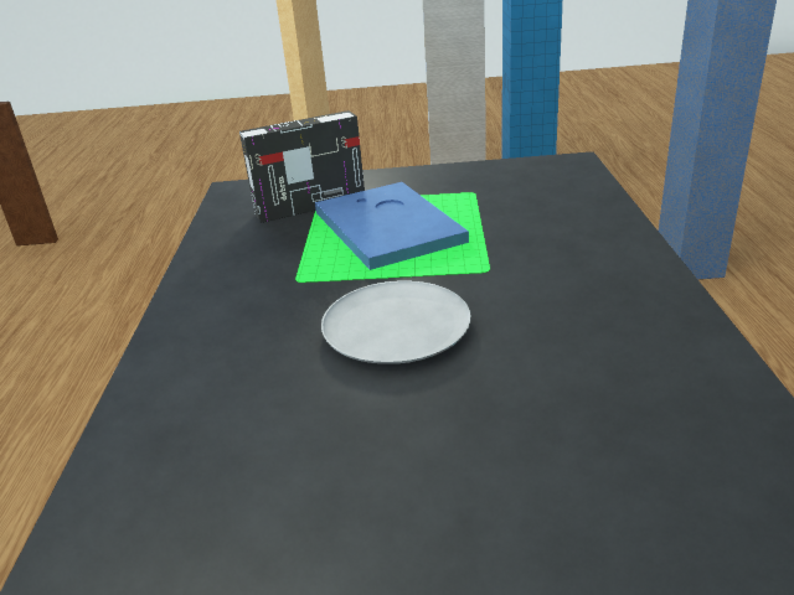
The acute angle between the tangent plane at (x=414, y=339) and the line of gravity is 90 deg.
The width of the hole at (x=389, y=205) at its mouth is 4.3 cm.
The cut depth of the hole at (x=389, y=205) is 0.4 cm.
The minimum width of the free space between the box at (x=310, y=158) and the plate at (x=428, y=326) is 28.7 cm.
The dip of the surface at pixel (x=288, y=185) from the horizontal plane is 90 deg.
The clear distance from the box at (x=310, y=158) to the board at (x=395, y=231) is 0.9 cm.
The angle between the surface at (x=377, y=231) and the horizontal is 0 deg.
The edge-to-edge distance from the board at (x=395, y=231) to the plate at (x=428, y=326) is 5.9 cm.
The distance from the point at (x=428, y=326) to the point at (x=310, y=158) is 40.2 cm.
